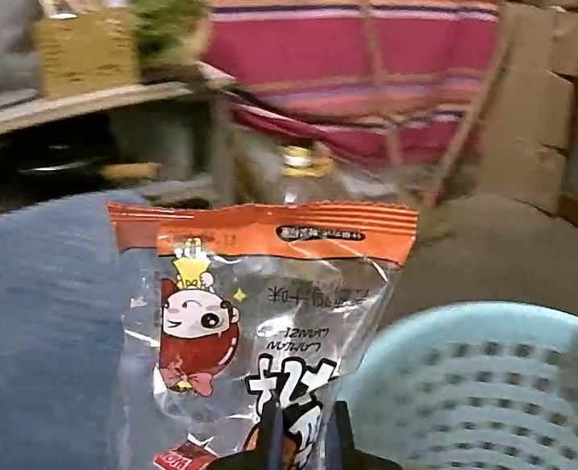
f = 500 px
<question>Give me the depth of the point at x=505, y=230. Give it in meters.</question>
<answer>About 1.445 m</answer>
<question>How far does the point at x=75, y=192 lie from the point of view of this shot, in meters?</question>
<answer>About 0.766 m</answer>
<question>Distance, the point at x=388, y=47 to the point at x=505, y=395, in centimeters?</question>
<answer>About 118.3 cm</answer>
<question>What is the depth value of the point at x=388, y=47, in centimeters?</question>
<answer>About 130.7 cm</answer>
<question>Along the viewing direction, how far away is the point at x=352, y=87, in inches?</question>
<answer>About 51.6 in</answer>
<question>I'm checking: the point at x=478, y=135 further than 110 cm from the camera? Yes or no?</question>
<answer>Yes</answer>
